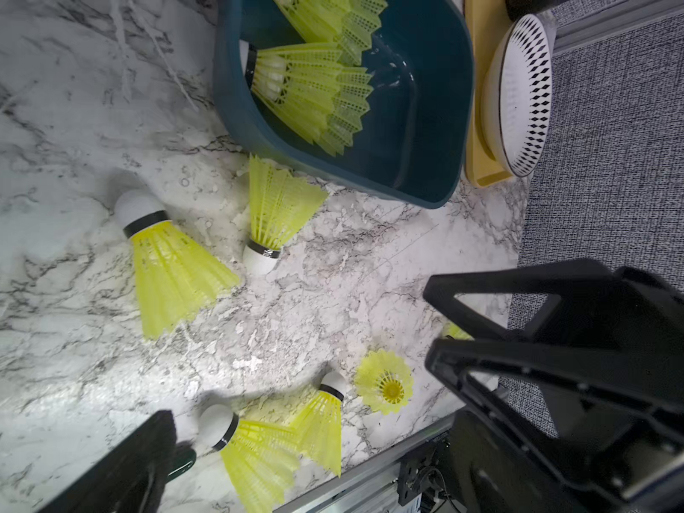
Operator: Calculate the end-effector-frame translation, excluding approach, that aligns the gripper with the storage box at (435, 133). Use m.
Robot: right by 0.136 metres, then up by 0.064 metres
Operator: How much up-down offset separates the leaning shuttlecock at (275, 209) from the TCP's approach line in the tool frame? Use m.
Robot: up by 0.029 metres
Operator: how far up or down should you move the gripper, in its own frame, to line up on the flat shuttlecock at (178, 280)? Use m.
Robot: up by 0.008 metres
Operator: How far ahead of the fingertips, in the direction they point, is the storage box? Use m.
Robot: 0.267 metres
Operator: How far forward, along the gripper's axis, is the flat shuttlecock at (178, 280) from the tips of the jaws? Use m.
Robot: 0.074 metres
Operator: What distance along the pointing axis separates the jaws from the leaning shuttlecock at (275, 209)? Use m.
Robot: 0.127 metres
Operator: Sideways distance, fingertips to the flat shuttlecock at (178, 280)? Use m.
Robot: left by 0.071 metres
